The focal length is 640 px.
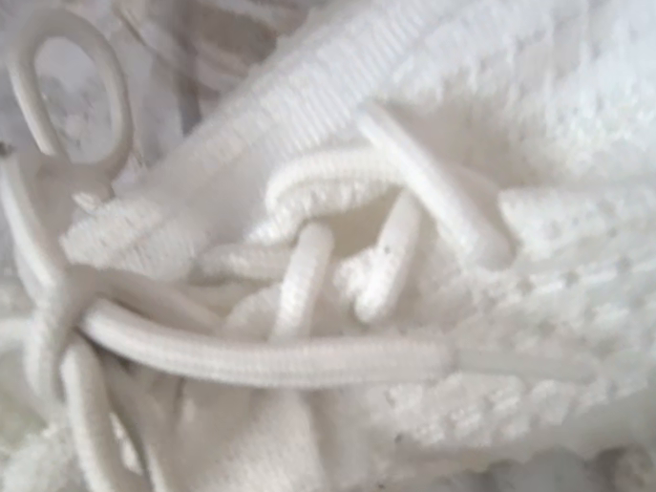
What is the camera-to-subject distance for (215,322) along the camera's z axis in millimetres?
87

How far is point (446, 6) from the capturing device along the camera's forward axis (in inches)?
4.08

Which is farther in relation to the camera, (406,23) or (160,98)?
(160,98)

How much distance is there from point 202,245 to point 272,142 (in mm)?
19

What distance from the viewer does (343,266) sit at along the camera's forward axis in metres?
0.090

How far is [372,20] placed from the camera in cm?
10.8

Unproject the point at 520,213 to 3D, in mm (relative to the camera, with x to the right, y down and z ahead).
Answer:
(25, -3, 88)

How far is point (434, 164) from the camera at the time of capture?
8.9 centimetres

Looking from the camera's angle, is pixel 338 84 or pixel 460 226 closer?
pixel 460 226

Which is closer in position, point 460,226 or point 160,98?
point 460,226

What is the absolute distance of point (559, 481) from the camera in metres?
0.118

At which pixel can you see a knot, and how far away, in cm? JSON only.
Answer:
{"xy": [55, 318], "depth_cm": 7.7}

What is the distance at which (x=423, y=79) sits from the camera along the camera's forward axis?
0.101 metres

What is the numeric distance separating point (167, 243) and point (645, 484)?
9.3cm

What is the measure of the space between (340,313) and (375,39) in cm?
4.2

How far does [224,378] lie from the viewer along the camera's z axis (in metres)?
0.078

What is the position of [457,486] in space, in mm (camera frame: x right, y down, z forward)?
(26, 45, 124)
